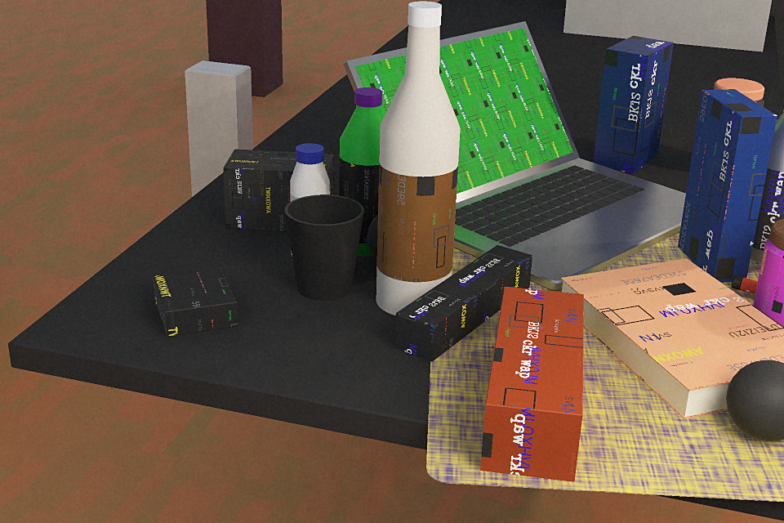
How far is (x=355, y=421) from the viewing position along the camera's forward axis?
36.71 inches

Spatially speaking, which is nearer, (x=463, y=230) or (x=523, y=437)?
(x=523, y=437)

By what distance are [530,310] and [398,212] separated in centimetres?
16.2

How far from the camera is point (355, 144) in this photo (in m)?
1.150

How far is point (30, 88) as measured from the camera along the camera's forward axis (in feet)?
12.644

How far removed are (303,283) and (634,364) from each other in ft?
1.110

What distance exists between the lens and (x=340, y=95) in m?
1.743

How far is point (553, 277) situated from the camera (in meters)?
1.137

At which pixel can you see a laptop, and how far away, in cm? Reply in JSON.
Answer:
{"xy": [528, 162], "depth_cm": 140.8}

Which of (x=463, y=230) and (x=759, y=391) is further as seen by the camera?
(x=463, y=230)

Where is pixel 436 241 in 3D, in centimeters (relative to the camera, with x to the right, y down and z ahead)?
(4.3, -1.9, 104.3)

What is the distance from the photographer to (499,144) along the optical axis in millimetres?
1383

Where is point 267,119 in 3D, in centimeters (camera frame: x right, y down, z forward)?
(-41.6, -47.3, 361.3)

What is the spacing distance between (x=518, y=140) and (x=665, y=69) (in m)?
0.234

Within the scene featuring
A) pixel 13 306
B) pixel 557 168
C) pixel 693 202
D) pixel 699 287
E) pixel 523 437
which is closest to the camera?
pixel 523 437

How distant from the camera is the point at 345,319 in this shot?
1.070 m

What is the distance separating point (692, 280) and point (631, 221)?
0.193 meters

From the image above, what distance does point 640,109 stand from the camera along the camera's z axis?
141.8 cm

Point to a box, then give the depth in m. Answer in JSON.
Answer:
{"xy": [726, 182], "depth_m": 1.120}
